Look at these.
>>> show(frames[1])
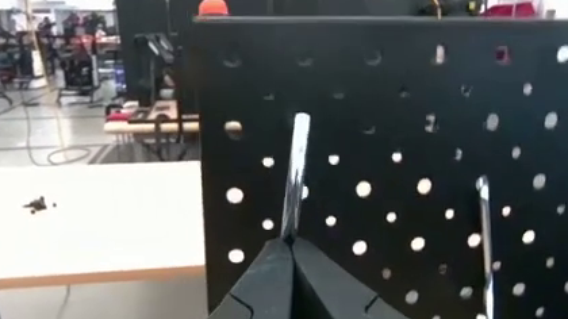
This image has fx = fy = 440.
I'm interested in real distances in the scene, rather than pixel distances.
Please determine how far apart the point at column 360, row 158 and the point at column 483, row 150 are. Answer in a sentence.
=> The vector from the point at column 360, row 158 to the point at column 483, row 150 has a length of 51 mm.
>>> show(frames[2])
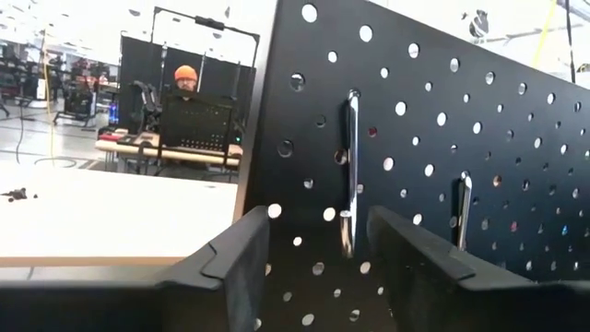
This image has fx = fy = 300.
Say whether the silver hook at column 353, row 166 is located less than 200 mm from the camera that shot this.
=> Yes
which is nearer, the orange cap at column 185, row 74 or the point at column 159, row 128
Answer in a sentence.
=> In this photo, of the orange cap at column 185, row 74 and the point at column 159, row 128, the one closer to the camera is the point at column 159, row 128.
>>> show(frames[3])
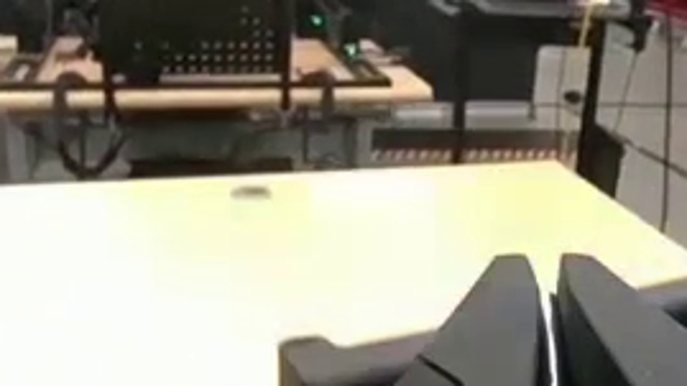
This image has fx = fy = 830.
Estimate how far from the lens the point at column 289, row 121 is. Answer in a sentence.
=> The point at column 289, row 121 is at a depth of 2270 mm.
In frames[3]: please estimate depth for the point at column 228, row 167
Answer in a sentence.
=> From where the picture was taken, the point at column 228, row 167 is about 2248 mm away.
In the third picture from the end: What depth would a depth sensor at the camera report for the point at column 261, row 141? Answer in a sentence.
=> In camera coordinates, the point at column 261, row 141 has a depth of 162 mm.
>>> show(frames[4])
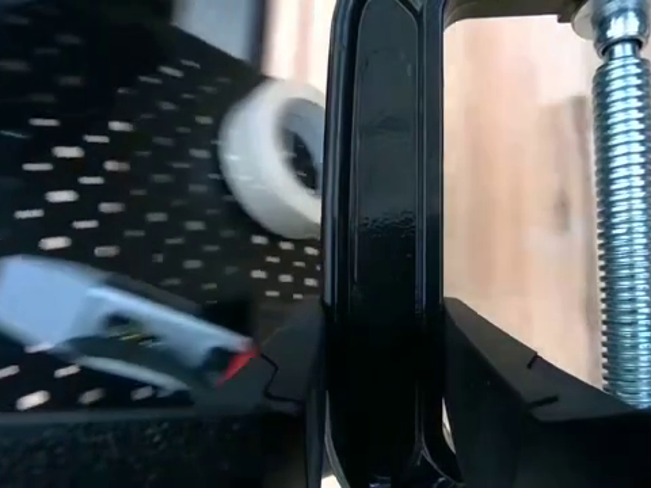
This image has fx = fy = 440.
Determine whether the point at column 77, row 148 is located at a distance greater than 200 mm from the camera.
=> Yes
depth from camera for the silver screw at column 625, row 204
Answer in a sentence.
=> Measured from the camera, the silver screw at column 625, row 204 is 92 mm away.
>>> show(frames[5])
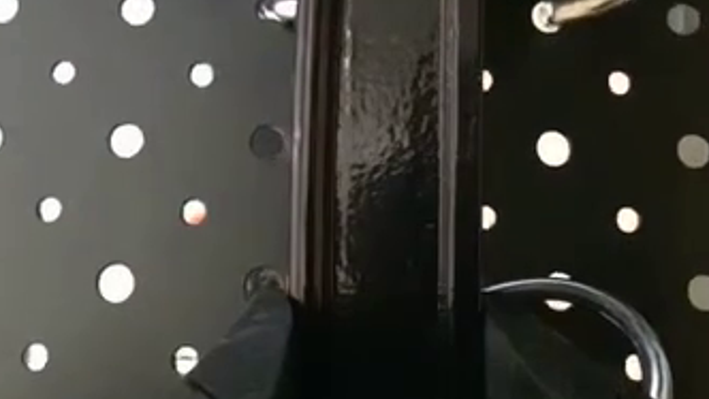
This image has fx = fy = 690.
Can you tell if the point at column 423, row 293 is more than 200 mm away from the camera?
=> No
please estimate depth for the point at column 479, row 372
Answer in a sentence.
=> The distance between the lens and the point at column 479, row 372 is 95 mm.
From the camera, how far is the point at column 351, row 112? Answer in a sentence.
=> The camera's distance to the point at column 351, row 112 comes out to 104 mm.
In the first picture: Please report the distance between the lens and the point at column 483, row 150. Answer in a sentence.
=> The camera depth at the point at column 483, row 150 is 180 mm.
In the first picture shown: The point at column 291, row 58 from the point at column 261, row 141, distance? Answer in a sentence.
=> The point at column 261, row 141 lies at a distance from the point at column 291, row 58 of about 31 mm.
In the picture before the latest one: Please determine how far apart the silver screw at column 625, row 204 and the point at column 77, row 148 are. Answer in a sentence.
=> The real-world distance between the silver screw at column 625, row 204 and the point at column 77, row 148 is approximately 249 mm.
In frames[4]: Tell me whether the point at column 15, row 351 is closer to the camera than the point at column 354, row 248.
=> No
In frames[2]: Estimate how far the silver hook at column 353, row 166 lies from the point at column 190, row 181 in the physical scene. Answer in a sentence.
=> The real-world distance between the point at column 190, row 181 and the silver hook at column 353, row 166 is approximately 1387 mm.
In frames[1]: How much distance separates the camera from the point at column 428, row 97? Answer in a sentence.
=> Measured from the camera, the point at column 428, row 97 is 170 mm away.
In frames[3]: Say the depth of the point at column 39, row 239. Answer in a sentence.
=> Measured from the camera, the point at column 39, row 239 is 1302 mm away.
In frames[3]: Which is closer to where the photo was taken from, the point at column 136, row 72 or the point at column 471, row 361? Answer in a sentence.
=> Of the point at column 136, row 72 and the point at column 471, row 361, the lower depth value goes to the point at column 471, row 361.
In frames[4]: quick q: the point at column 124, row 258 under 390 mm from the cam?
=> Yes
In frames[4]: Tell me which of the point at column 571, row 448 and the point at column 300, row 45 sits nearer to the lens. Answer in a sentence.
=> Of the point at column 571, row 448 and the point at column 300, row 45, the camera is closer to the point at column 571, row 448.
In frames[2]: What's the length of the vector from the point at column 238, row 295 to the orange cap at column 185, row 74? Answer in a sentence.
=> The orange cap at column 185, row 74 lies at a distance from the point at column 238, row 295 of about 3156 mm.
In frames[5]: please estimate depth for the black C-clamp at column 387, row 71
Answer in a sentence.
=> From the lens, the black C-clamp at column 387, row 71 is about 104 mm away.
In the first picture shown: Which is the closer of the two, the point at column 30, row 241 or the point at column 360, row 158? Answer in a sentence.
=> Weighing the point at column 30, row 241 against the point at column 360, row 158 for camera distance, the nearer is the point at column 360, row 158.
